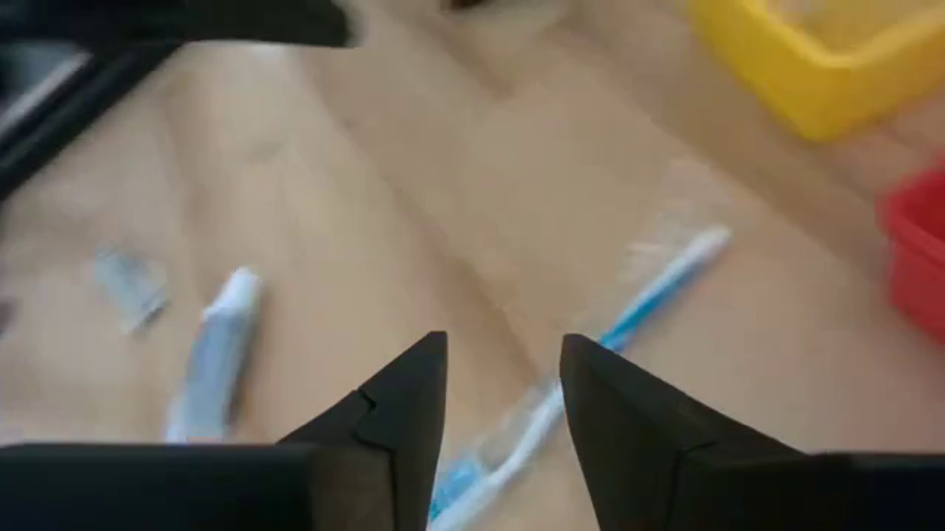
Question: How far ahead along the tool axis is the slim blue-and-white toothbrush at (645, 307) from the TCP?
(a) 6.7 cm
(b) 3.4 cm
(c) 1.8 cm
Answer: (a)

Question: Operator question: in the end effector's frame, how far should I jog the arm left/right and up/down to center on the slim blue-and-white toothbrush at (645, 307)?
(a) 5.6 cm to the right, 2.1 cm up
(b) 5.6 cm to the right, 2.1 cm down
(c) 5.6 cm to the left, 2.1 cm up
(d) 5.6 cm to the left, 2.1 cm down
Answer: (b)

